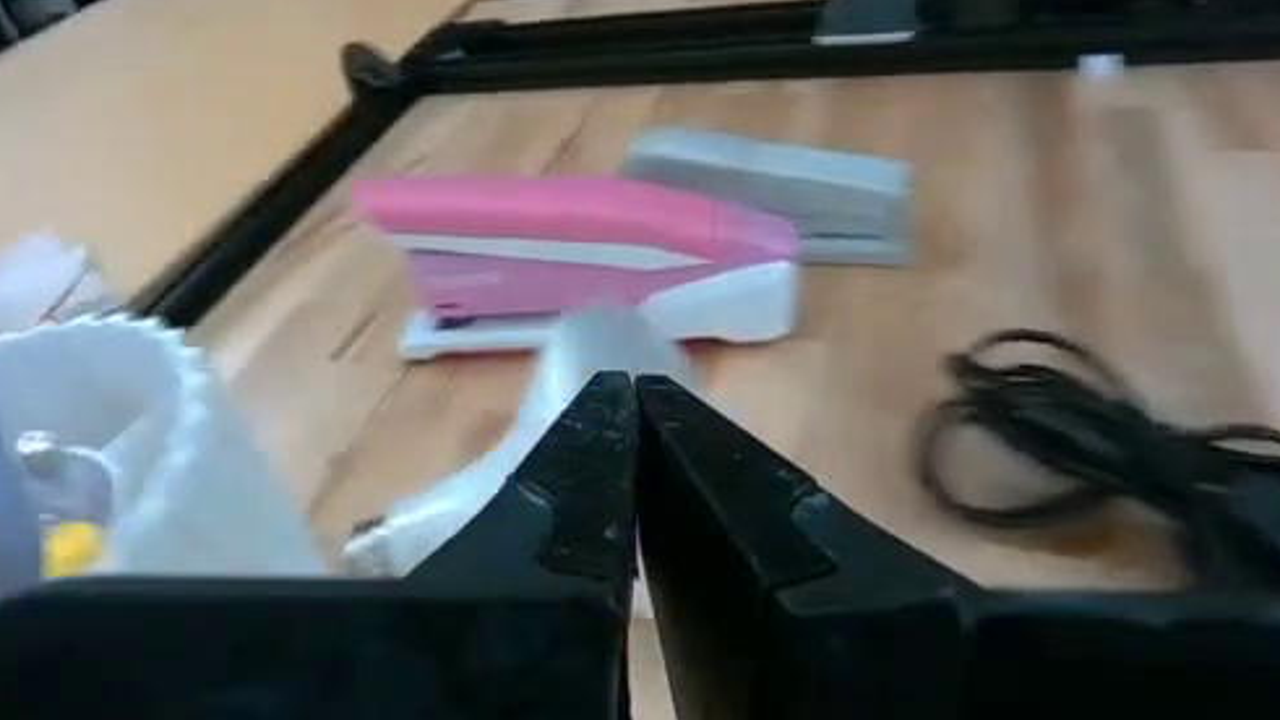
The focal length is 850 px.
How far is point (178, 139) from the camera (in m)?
0.681
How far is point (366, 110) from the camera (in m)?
0.591
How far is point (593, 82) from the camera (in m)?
0.552
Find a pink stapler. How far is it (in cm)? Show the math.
Location: (533, 249)
Endpoints: (411, 268), (796, 247)
Size in the image = sqrt((796 - 411)^2 + (268 - 247)^2) = 386 px
True size: about 15.0 cm
Depth = focal length * true size / size in the image = 850 * 15.0 / 386 = 33.0 cm
